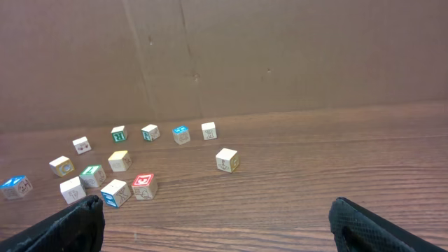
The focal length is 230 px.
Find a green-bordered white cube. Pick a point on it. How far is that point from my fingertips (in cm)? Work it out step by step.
Where the fingertips would meet: pixel (221, 208), depth: about 9.5 cm
Green-bordered white cube: pixel (92, 176), depth: about 41.8 cm
Forward = object depth - fingertip depth = 41.8 - 9.5 = 32.3 cm
Right of the fingertips: about -23.9 cm
Down from the fingertips: about 6.0 cm
Straight-line distance = sqrt(forward^2 + right^2 + down^2) = sqrt(32.3^2 + (-23.9)^2 + 6.0^2) = 40.6 cm
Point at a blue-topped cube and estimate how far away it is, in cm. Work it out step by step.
Pixel: (180, 134)
Edges: (178, 126), (184, 143)
Apparent size = sqrt((184 - 178)^2 + (143 - 126)^2) = 18 px
Actual size: about 4.1 cm
Distance from the camera = focal length * actual size / apparent size = 230 * 4.1 / 18 = 52.4 cm
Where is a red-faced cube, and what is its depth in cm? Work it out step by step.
Pixel: (145, 183)
Edges: (143, 174), (145, 199)
Apparent size = sqrt((145 - 143)^2 + (199 - 174)^2) = 25 px
Actual size: about 4.0 cm
Distance from the camera = focal length * actual size / apparent size = 230 * 4.0 / 25 = 36.8 cm
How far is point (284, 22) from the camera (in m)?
0.53
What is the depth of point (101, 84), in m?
0.67
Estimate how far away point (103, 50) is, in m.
0.62
